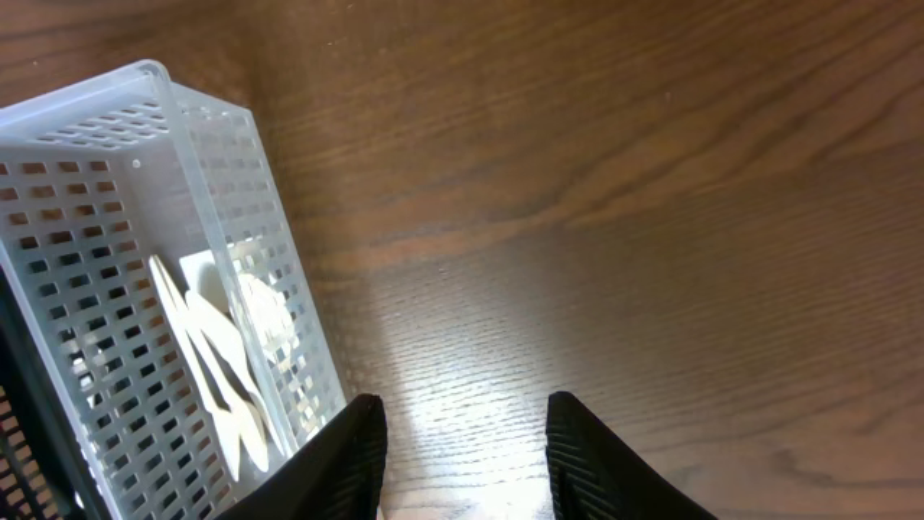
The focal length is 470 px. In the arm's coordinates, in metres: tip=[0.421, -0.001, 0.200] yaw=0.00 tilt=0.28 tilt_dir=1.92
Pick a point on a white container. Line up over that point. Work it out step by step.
White container: at (136, 178)
Where the gripper would land: (491, 258)
Gap right in the image ≈ -0.240 m
Gap up in the image ≈ 0.049 m
Image right, in the arm's axes = (cos(yaw), sin(yaw)) = (cos(0.00), sin(0.00)) = (1.000, 0.000)
Image up, in the arm's axes = (-sin(yaw), cos(yaw)) = (0.000, 1.000)
Move = gap right × image right + gap up × image up = -0.240 × (1.000, 0.000) + 0.049 × (0.000, 1.000) = (-0.240, 0.049) m
New position = tip + move = (0.421, -0.001) + (-0.240, 0.049) = (0.181, 0.048) m
Length of the move = √((-0.240)² + 0.049²) = 0.245 m
Lined up to begin with (within 0.02 m)? 0.245 ≥ 0.02, so no
